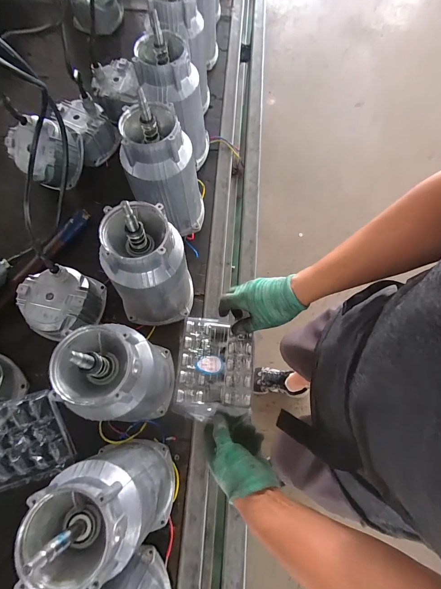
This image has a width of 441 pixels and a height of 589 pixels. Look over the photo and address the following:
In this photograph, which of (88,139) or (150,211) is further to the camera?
(88,139)

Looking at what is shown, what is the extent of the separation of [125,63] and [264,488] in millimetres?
912

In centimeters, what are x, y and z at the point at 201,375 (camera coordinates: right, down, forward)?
(-3.1, 14.0, 50.0)

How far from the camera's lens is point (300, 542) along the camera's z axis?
0.327 m

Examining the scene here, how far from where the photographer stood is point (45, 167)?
0.608 m

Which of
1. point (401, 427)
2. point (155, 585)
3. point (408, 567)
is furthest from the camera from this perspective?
point (155, 585)

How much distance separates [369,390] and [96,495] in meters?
0.292

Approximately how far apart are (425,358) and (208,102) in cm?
77.9

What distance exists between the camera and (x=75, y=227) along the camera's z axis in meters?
0.620

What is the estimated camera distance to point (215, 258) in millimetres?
619

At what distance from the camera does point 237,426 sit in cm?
46.7

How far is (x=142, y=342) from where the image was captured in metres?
0.383

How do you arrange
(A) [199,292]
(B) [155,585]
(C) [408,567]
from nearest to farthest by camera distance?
(C) [408,567]
(B) [155,585]
(A) [199,292]

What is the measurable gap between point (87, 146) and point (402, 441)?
754 millimetres

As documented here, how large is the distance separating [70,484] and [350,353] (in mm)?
361

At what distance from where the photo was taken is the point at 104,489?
29.5cm

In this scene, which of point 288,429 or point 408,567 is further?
point 288,429

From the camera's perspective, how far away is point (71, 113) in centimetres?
67.4

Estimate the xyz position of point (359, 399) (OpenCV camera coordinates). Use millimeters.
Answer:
(149, 113, 312)

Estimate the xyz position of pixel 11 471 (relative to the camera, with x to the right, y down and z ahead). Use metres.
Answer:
(-0.335, 0.286, 0.468)

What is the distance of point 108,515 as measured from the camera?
0.283 m

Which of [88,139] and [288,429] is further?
[88,139]

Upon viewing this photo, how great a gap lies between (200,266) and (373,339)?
1.204ft
